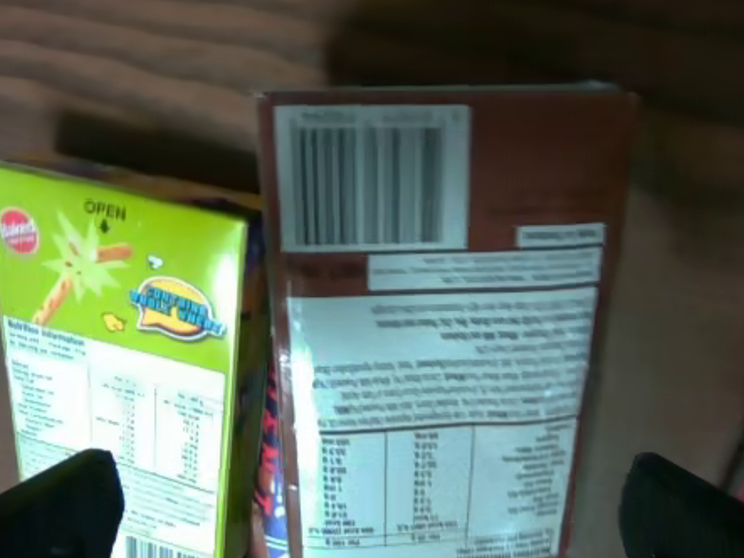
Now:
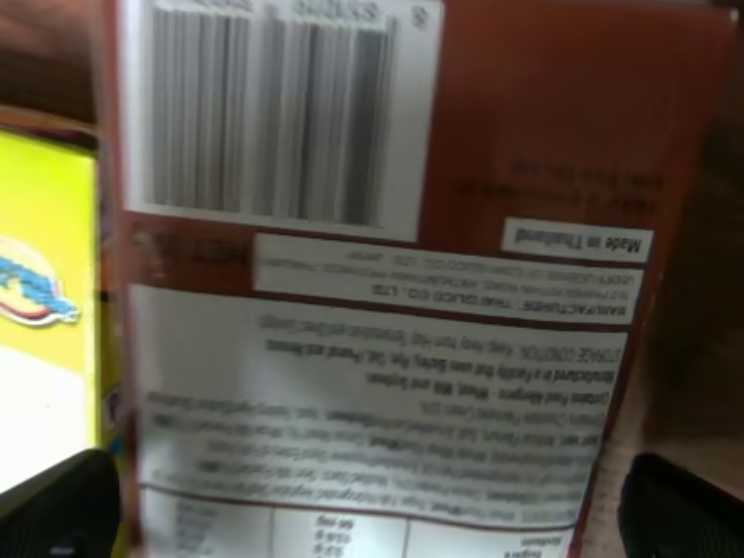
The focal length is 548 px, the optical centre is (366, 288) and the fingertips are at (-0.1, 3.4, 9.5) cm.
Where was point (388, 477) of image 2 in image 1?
[459, 399]
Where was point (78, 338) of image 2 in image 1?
[223, 347]
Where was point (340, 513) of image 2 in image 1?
[429, 428]
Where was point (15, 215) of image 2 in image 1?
[178, 262]
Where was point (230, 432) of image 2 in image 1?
[357, 385]
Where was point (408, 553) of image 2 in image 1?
[475, 449]
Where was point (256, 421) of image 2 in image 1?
[372, 374]
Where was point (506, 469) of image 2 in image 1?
[532, 382]
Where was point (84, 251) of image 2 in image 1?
[233, 284]
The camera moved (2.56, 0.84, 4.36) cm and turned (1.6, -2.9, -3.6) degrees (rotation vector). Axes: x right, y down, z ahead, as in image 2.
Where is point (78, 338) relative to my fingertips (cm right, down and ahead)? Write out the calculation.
In image 1: (223, 347)
Lens distortion: small
Without the rotation = (223, 347) rotated by (-1.6, 2.9, 3.6) degrees = (248, 354)
Disparity in x = 248 - 78 = 170 px
Pixels from centre = 248 - 366 = -118 px
Depth = (focal length · move right - pixels from centre · move ahead) / disparity = (548 · 2.56 - (-118) · 4.36) / 170 = (1402.88 - (-514.48)) / 170 = 1917.36 / 170 = 11.3 cm
Right of the camera = (x - centre x) · depth / focal length = (78 - 366) · 11.3 / 548 = -5.9 cm
Down from the camera = (y - centre y) · depth / focal length = (338 - 288) · 11.3 / 548 = 1.0 cm
From the fingertips = (right, down, depth) - fingertips = (-5.9, 1.0, 11.3) - (-0.1, 3.4, 9.5) = (-5.8, -2.4, 1.8) cm
Is that point where the fingertips would close? no
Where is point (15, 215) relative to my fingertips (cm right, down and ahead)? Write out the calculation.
In image 1: (178, 262)
Lens distortion: small
Without the rotation = (178, 262) rotated by (-1.6, 2.9, 3.6) degrees = (210, 267)
Disparity in x = 210 - 15 = 195 px
Pixels from centre = 210 - 366 = -156 px
Depth = (focal length · move right - pixels from centre · move ahead) / disparity = (548 · 2.56 - (-156) · 4.36) / 195 = (1402.88 - (-680.16)) / 195 = 2083.04 / 195 = 10.7 cm
Right of the camera = (x - centre x) · depth / focal length = (15 - 366) · 10.7 / 548 = -6.9 cm
Down from the camera = (y - centre y) · depth / focal length = (215 - 288) · 10.7 / 548 = -1.4 cm
From the fingertips = (right, down, depth) - fingertips = (-6.9, -1.4, 10.7) - (-0.1, 3.4, 9.5) = (-6.8, -4.8, 1.2) cm
Is that point where the fingertips would close? no
